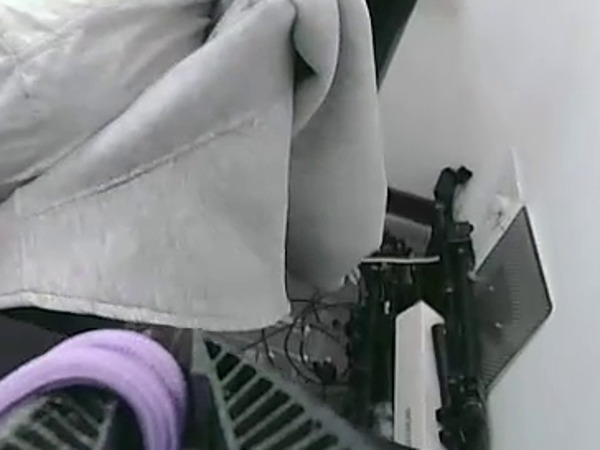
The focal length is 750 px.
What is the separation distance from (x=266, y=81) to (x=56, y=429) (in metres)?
0.477

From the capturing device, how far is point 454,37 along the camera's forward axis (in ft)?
5.171

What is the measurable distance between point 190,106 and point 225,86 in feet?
0.095

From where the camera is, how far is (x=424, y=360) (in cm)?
124.4

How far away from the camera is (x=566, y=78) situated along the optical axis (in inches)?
48.92

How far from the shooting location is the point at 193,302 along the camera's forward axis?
1.870ft

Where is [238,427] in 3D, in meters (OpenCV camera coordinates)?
(-0.008, 0.028, 0.102)

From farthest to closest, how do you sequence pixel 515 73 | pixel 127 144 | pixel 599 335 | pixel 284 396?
1. pixel 515 73
2. pixel 599 335
3. pixel 127 144
4. pixel 284 396

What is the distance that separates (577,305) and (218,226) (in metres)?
0.672

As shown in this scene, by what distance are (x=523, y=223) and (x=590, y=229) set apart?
0.659ft

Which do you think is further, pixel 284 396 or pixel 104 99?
pixel 104 99

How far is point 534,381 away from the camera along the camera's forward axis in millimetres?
1143

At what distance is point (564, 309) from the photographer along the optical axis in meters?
1.105

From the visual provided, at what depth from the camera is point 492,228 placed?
140.2 cm

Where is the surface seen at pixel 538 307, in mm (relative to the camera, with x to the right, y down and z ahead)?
(357, 124, 1180)

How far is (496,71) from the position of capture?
4.822 ft

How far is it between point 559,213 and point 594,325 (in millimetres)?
205

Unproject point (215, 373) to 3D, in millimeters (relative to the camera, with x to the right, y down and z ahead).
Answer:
(-13, 24, 118)

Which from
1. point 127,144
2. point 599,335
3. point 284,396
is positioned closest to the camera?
point 284,396

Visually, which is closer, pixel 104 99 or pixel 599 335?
pixel 104 99

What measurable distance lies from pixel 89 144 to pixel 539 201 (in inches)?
34.54

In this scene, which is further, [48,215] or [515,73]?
[515,73]

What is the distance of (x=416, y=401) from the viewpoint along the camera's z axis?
1198mm
